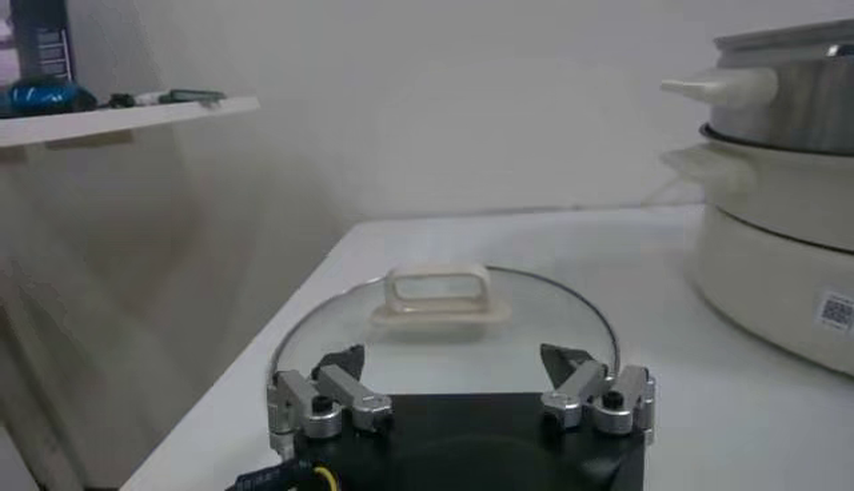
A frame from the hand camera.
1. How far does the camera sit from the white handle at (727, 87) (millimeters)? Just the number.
292
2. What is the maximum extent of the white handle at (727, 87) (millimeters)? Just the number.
77
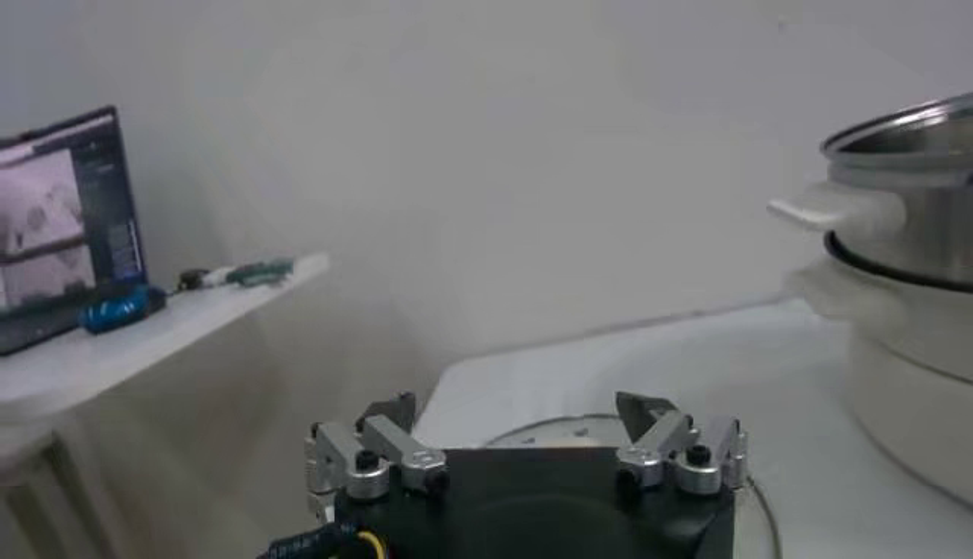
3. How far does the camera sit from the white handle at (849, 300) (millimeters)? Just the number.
312
